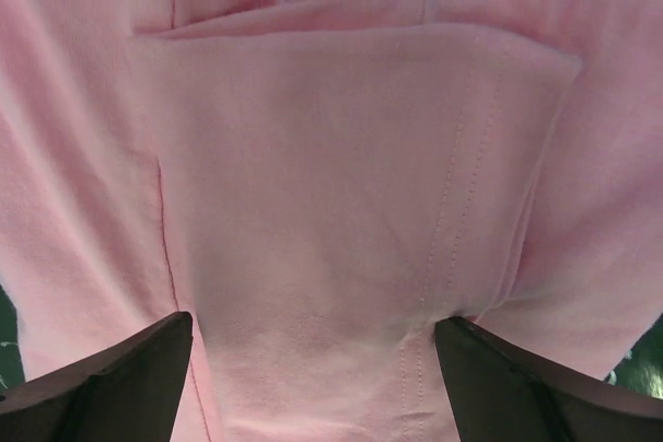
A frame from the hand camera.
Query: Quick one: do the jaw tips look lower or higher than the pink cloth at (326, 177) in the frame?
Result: lower
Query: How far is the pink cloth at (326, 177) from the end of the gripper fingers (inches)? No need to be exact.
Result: ~2in
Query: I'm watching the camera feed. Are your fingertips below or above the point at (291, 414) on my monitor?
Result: above
